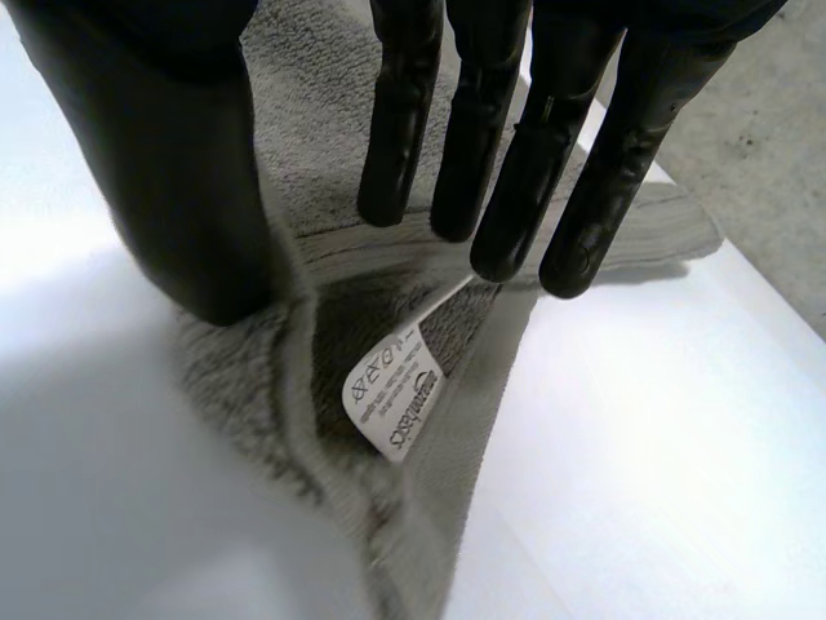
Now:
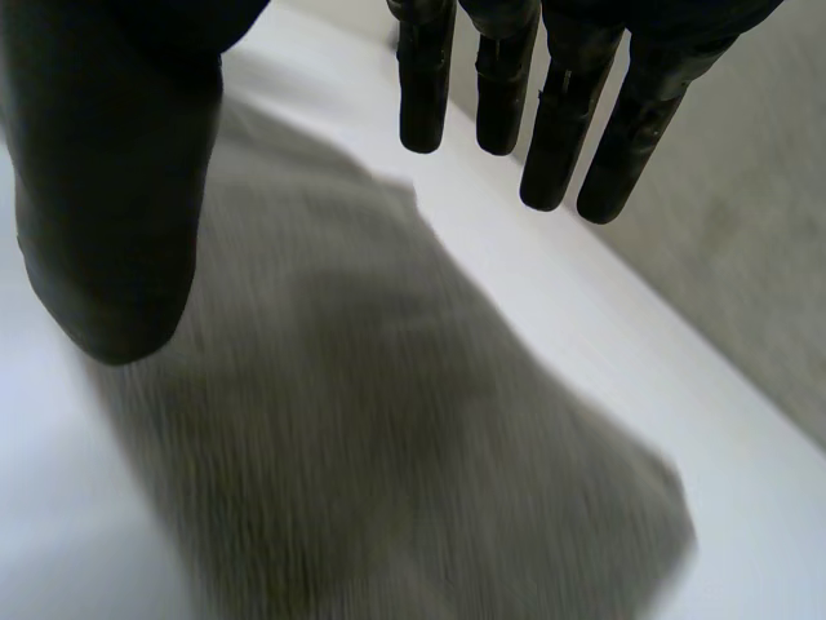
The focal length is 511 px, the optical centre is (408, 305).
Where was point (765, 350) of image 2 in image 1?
[682, 139]
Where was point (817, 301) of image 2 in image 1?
[733, 84]
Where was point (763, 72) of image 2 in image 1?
out of view
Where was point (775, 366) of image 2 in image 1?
[688, 153]
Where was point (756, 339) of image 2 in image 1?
[675, 128]
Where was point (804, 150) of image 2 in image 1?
out of view
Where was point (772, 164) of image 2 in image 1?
out of view
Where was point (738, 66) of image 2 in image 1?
out of view
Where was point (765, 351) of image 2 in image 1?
[682, 140]
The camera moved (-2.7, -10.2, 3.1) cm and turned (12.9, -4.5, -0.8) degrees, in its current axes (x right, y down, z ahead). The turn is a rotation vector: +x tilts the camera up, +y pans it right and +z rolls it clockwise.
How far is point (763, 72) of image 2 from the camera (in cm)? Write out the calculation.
Same point in image 1: out of view, so can't triangulate
Depth by eye ≈ 52.7 cm
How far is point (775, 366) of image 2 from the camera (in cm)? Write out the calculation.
Same point in image 1: (688, 153)
Lens distortion: small
With the camera's turn undone = (688, 153) rotated by (-12.9, 4.5, 0.8) degrees = (731, 272)
Disparity in y = 272 - 366 = -94 px
Pixels from centre = 272 - 305 = -33 px
Depth = (focal length × move down - pixels from centre × move ahead) / disparity = (511 × (-10.2) - (-33) × 3.1) / (-94) = (-5212.2 - (-102.3)) / (-94) = -5109.9 / (-94) = 54.4 cm
